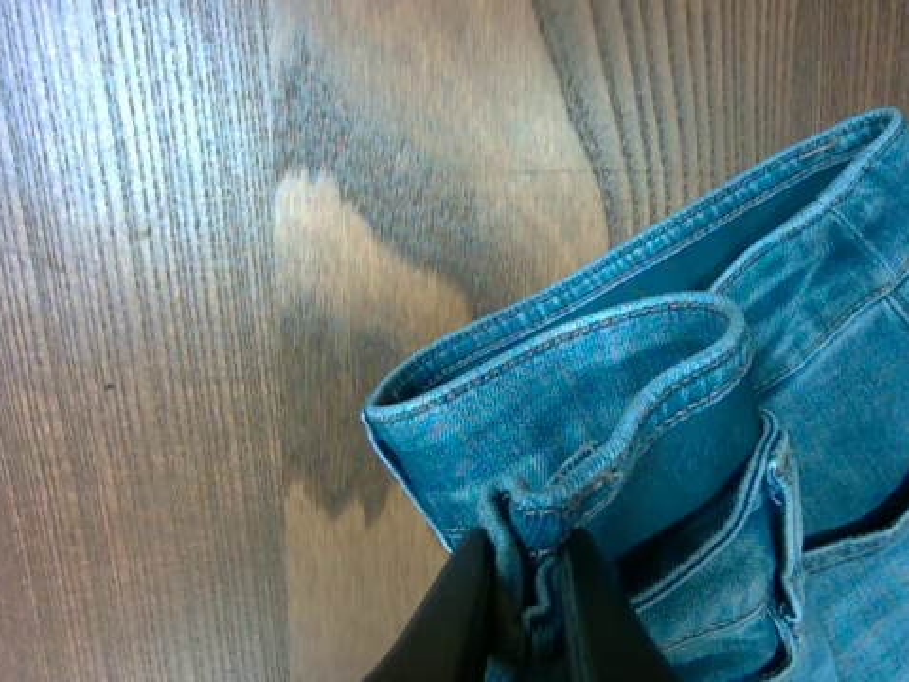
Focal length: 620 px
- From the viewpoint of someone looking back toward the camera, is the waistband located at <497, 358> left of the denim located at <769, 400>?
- no
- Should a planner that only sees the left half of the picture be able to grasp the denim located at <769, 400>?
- no
